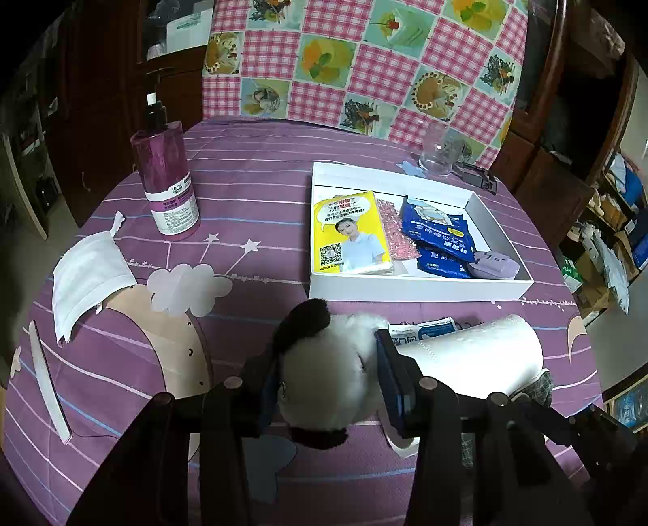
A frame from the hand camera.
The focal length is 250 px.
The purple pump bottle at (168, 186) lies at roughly 20.1 centimeters from the camera.
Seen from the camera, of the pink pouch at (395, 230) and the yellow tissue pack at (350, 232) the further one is the pink pouch.
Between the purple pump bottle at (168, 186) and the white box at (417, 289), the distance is 26.6 centimeters.
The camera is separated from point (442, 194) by 36.0 centimeters.
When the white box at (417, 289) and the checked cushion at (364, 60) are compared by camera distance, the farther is the checked cushion.
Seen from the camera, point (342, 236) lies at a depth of 23.1 centimeters.
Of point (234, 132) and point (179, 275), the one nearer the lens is point (179, 275).
